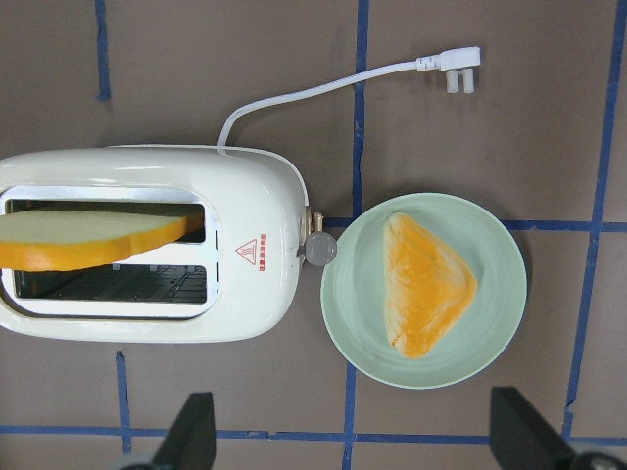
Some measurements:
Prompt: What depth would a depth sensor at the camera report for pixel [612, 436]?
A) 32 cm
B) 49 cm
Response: B

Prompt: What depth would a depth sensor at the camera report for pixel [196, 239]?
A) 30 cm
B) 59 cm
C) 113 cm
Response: A

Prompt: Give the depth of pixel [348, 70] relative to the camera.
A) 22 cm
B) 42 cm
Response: B

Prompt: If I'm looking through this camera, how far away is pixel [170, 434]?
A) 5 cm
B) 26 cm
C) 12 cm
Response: C

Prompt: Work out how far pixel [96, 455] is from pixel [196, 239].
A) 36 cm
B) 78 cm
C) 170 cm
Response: A

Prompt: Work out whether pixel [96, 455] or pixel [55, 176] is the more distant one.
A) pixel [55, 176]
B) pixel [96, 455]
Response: B

